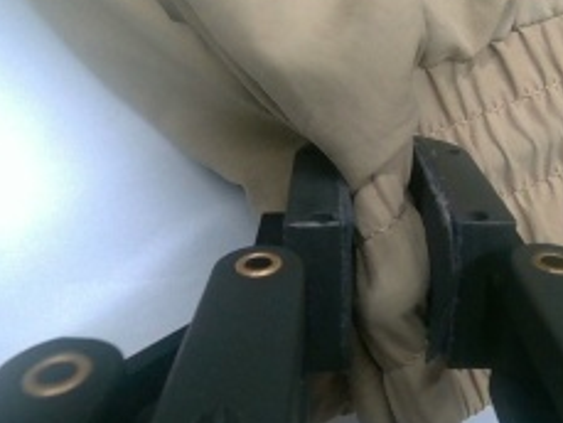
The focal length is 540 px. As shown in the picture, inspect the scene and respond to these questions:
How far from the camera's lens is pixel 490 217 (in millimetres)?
84

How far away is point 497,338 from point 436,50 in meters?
0.090

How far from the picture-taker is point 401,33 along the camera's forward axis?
0.342 feet

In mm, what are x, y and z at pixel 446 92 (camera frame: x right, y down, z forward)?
(45, -33, 141)

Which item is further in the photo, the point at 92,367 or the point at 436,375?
the point at 436,375

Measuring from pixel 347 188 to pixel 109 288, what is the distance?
0.062 m

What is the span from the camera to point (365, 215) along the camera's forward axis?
0.327ft

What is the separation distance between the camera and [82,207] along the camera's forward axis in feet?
0.431

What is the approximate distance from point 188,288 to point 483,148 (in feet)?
0.270

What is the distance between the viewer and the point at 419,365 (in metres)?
0.098

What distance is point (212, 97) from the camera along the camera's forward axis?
0.410ft

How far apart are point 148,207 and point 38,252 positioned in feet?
0.084

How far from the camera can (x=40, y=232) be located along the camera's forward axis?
129 mm

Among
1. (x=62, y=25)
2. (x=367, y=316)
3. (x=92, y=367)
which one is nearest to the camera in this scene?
(x=92, y=367)

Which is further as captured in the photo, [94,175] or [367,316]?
[94,175]

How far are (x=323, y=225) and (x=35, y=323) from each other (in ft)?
0.245

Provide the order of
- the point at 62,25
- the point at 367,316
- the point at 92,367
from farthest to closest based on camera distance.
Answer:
the point at 62,25 > the point at 367,316 > the point at 92,367

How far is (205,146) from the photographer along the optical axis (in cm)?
12.4

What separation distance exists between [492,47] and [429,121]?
0.113 ft

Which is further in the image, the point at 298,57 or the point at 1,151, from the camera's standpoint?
the point at 1,151

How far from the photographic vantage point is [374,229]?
0.098 m

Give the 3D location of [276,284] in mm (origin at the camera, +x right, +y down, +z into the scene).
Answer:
(0, 10, 76)

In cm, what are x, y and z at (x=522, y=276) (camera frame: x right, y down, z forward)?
(3.5, 0.9, 7.3)
